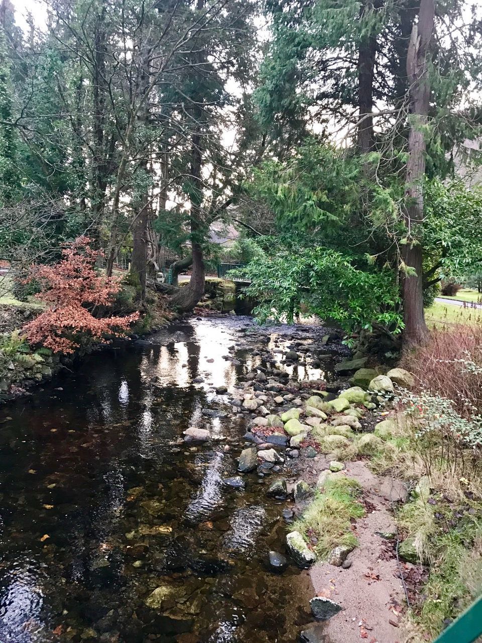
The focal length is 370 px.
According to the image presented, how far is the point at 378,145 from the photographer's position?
8.70 m

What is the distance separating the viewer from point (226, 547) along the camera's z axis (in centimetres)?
357

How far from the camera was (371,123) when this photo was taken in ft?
28.1

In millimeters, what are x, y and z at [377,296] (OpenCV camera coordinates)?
(2639, -489, 7098)

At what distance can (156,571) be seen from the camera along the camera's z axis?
3.25 metres

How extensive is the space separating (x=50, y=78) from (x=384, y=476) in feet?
37.9

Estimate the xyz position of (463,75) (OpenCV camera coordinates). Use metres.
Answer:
(4.22, -4.68, 6.99)

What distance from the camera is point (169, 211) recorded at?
14641 mm

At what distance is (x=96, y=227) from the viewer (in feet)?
32.0

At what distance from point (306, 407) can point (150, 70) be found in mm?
11061

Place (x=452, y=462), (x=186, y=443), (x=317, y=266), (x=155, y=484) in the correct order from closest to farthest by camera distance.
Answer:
(x=452, y=462) → (x=155, y=484) → (x=186, y=443) → (x=317, y=266)

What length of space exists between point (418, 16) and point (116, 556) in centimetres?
1019

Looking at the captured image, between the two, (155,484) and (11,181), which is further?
(11,181)

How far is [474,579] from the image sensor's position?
2.38 metres

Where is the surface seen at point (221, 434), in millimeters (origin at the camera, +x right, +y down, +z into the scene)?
(-315, 1837, 5996)

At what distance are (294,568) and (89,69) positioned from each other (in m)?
11.5

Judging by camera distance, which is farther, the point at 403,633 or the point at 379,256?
the point at 379,256

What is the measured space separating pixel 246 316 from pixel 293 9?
41.2 ft

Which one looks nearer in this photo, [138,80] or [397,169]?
[397,169]

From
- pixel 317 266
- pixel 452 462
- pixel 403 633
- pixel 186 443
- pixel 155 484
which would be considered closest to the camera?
pixel 403 633

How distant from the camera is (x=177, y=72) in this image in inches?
487

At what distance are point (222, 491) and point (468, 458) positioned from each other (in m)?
2.70

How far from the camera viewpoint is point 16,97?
9.41m
